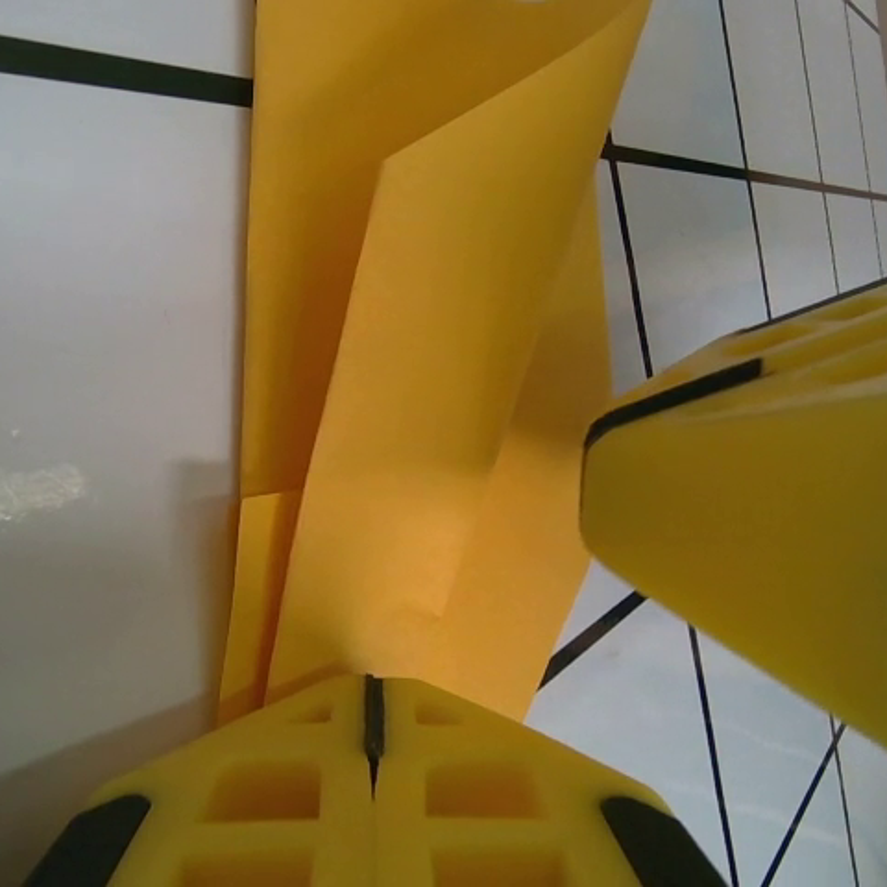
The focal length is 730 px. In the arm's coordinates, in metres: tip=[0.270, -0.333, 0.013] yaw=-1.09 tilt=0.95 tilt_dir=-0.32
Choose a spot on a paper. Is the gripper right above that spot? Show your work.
Paper: at (424, 333)
Where the gripper would land: (334, 705)
Offset right in the picture ≈ 0.000 m
Offset up in the picture ≈ 0.048 m
Picture right, in the arm's axes = (cos(yaw), sin(yaw)) = (cos(-1.09), sin(-1.09)) = (0.462, -0.887)
Picture up, in the arm's axes = (-sin(yaw), cos(yaw)) = (0.887, 0.462)
Move = offset right · picture right + offset up · picture up = 0.000 · (0.462, -0.887) + 0.048 · (0.887, 0.462) = (0.043, 0.022) m
Goal = tip + move = (0.270, -0.333) + (0.043, 0.022) = (0.313, -0.311) m
Length of the move = √(0.043² + 0.022²) = 0.048 m
Lined up (within 0.02 m)? 0.048 ≥ 0.02, so no
